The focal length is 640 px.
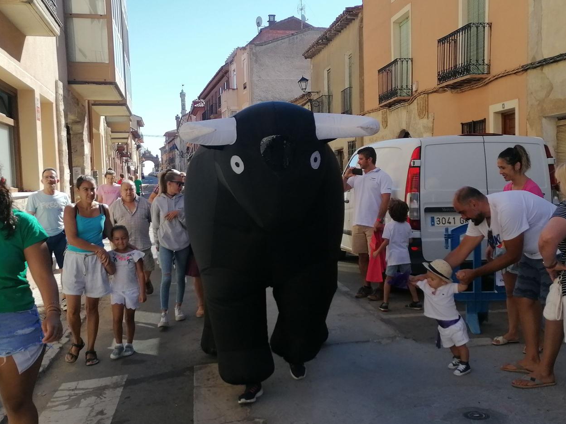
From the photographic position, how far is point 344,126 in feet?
13.2

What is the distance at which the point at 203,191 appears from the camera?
409 centimetres

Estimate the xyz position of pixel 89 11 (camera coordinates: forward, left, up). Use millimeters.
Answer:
(13991, 4079, 4234)

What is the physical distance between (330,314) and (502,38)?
944 cm

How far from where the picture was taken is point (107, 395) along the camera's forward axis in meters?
4.72

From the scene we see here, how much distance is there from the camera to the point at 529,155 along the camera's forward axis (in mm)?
7267

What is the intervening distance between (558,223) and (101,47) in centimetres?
1255

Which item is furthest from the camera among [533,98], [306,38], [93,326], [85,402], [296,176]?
[306,38]

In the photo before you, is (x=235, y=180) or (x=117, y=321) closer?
(x=235, y=180)

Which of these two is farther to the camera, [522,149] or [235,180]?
[522,149]

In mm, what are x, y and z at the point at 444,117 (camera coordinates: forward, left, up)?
(16560, -4186, 2457)

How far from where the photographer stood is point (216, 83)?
179 feet

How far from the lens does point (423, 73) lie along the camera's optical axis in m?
17.6

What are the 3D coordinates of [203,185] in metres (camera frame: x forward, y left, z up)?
(4.11, 0.50, 0.17)

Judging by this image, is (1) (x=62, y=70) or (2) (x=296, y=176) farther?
(1) (x=62, y=70)

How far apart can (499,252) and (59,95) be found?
31.7ft

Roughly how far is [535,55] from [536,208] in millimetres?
9026

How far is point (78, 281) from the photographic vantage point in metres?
5.53

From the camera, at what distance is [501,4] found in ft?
44.7

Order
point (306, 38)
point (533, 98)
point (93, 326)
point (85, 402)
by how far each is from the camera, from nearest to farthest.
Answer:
point (85, 402), point (93, 326), point (533, 98), point (306, 38)

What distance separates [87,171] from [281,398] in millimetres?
12943

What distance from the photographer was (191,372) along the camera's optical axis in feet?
16.9

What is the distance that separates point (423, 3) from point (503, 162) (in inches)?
527
